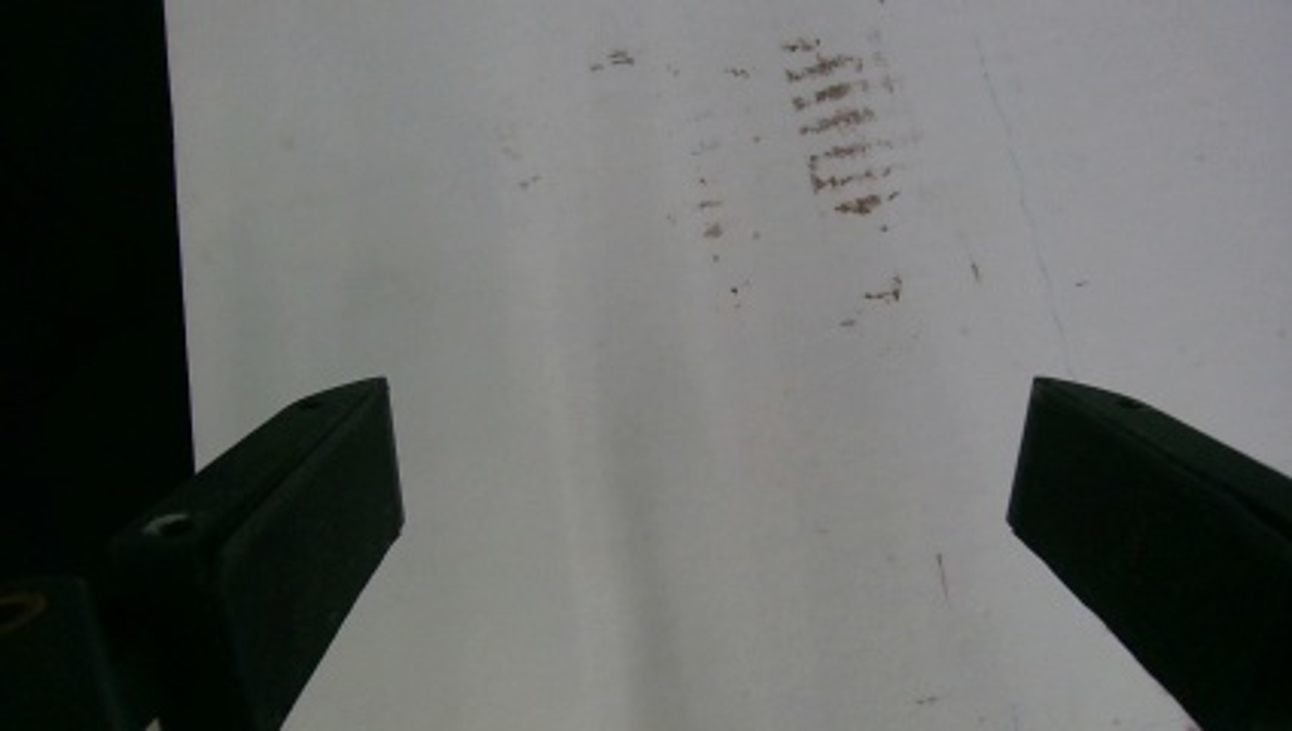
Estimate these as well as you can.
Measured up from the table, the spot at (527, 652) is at 0 cm.
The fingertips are 11 cm off the table.
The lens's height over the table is 22 cm.
